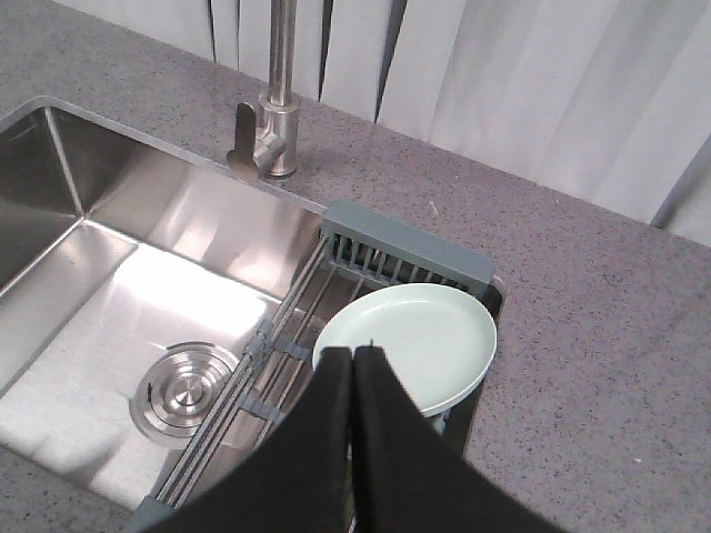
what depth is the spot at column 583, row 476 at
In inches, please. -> approx. 17.9in
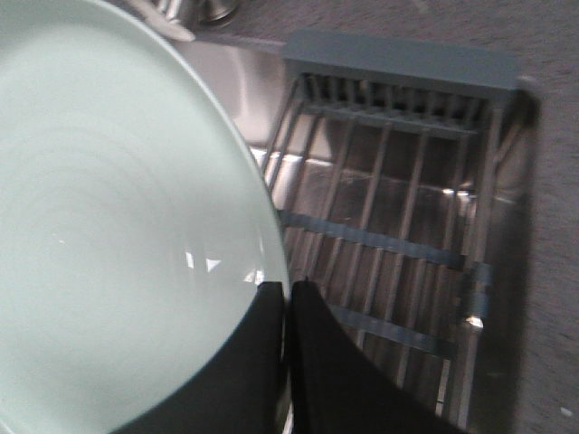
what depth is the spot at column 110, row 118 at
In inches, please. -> approx. 6.3in
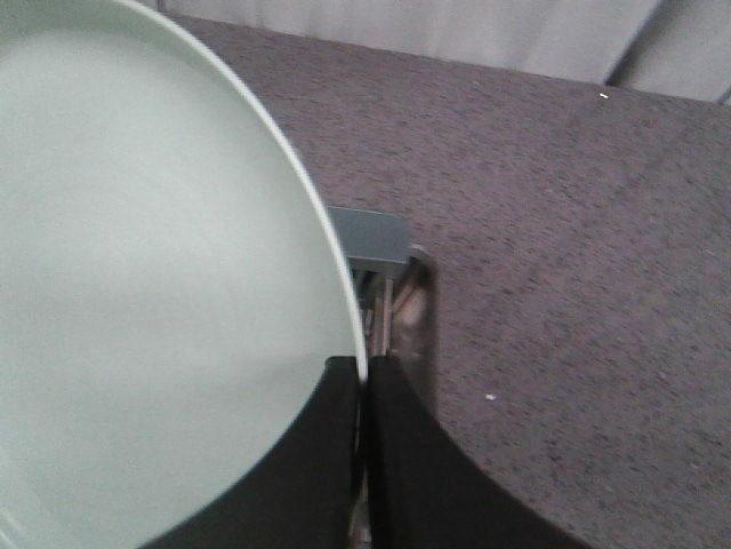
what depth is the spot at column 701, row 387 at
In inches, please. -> approx. 14.3in
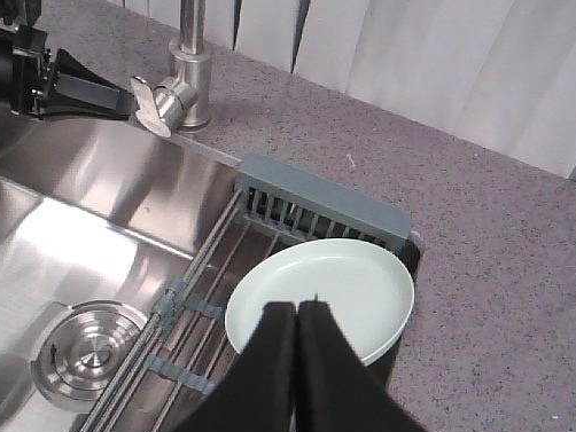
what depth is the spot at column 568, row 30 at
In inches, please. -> approx. 22.0in
